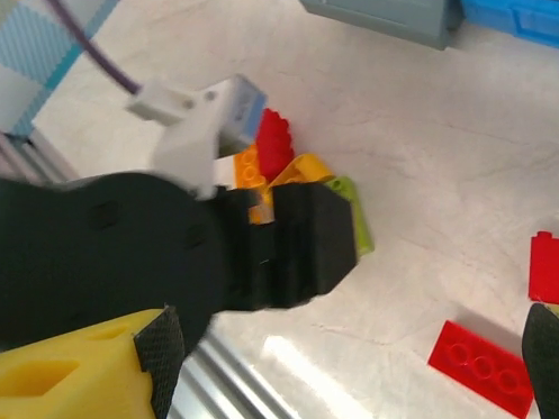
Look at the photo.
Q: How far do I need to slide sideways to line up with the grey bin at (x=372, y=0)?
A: right: 2.0 cm
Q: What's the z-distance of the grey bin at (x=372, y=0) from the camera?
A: 36.5 cm
